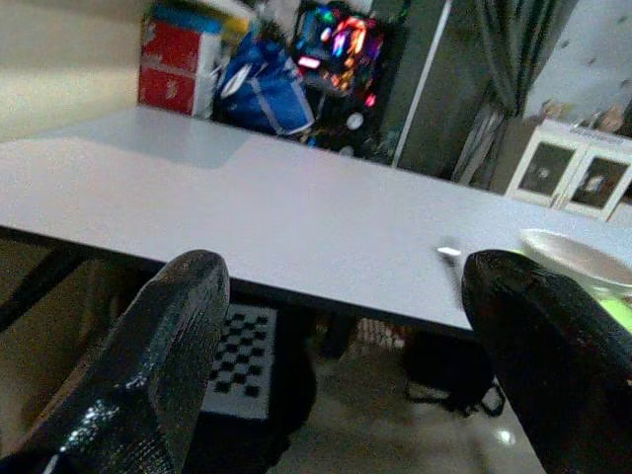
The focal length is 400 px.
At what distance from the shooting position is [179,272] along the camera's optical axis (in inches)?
3.22

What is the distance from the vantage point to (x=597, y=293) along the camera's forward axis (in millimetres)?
487

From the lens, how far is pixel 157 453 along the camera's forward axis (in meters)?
0.062

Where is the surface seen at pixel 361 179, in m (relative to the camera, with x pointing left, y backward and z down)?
(-0.103, -0.853, -0.116)

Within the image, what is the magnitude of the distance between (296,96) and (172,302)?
1.103 metres

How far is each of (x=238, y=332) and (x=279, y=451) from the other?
291 mm

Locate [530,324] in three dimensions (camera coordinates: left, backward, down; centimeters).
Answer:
(-4.0, -7.3, 1.7)

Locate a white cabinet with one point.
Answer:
[582, 178]

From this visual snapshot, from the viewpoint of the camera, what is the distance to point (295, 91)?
3.608 feet

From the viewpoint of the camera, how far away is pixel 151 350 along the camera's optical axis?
61 millimetres

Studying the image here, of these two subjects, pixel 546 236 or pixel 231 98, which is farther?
pixel 231 98

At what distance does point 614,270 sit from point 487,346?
23.17 inches

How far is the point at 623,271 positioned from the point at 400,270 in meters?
0.313

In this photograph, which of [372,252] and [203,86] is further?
[203,86]

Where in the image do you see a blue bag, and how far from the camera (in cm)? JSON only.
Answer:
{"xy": [265, 94], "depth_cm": 105.9}

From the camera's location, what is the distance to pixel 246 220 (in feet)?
1.733

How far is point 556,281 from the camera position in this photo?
7.5 cm

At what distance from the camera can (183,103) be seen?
1.015 m
